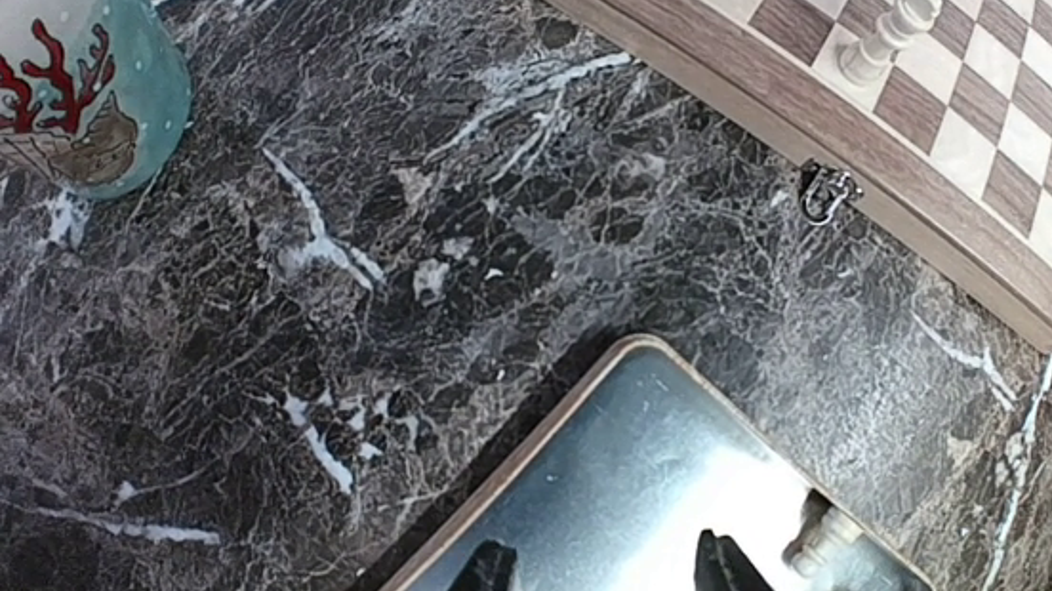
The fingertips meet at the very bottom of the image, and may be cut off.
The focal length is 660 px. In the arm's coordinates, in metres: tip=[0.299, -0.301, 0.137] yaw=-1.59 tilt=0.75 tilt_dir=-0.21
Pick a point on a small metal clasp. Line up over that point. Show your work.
Small metal clasp: at (828, 189)
Where the gripper would land: (544, 493)
Gap right in the picture ≈ 0.112 m
Gap up in the picture ≈ 0.111 m
Picture right, in the arm's axes = (cos(yaw), sin(yaw)) = (cos(-1.59), sin(-1.59)) = (-0.019, -1.000)
Picture up, in the arm's axes = (-sin(yaw), cos(yaw)) = (1.000, -0.019)
Move = gap right × picture right + gap up × picture up = 0.112 × (-0.019, -1.000) + 0.111 × (1.000, -0.019) = (0.109, -0.114) m
Target = tip + move = (0.299, -0.301) + (0.109, -0.114) = (0.408, -0.415) m
Distance to move = √(0.109² + (-0.114)²) = 0.158 m
Lined up to begin with (within 0.02 m)? 0.158 ≥ 0.02, so no
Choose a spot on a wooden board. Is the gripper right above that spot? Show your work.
Wooden board: at (984, 149)
Where the gripper would land: (544, 493)
Gap right in the picture ≈ 0.185 m
Gap up in the picture ≈ 0.127 m
Picture right, in the arm's axes = (cos(yaw), sin(yaw)) = (cos(-1.59), sin(-1.59)) = (-0.019, -1.000)
Picture up, in the arm's axes = (-sin(yaw), cos(yaw)) = (1.000, -0.019)
Move = gap right × picture right + gap up × picture up = 0.185 × (-0.019, -1.000) + 0.127 × (1.000, -0.019) = (0.123, -0.187) m
Target = tip + move = (0.299, -0.301) + (0.123, -0.187) = (0.422, -0.488) m
Distance to move = √(0.123² + (-0.187)²) = 0.224 m
Lined up (within 0.02 m)? 0.224 ≥ 0.02, so no
